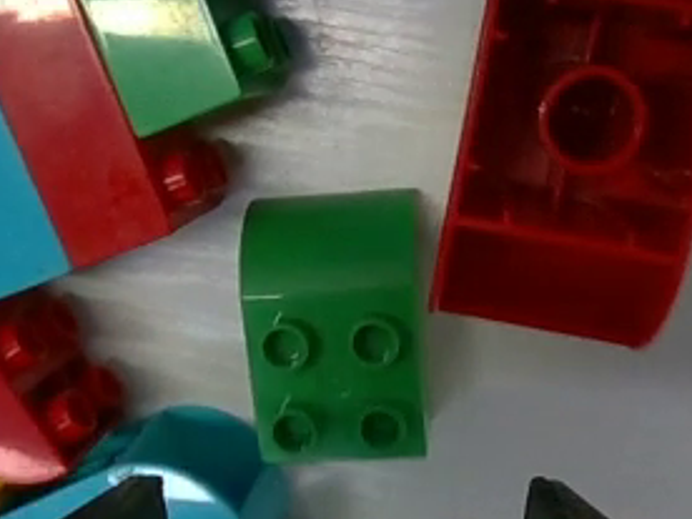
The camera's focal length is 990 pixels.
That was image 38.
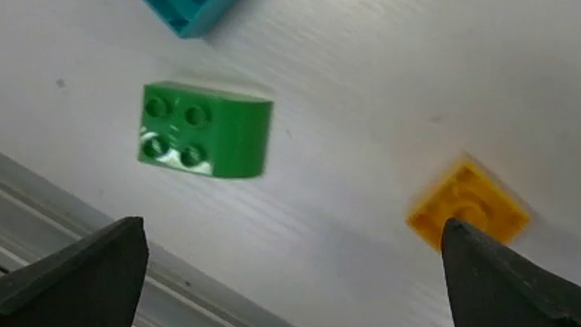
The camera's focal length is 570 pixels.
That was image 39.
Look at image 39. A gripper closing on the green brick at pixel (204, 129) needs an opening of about 0.03 meters.
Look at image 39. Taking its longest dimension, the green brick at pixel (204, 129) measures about 0.05 meters.
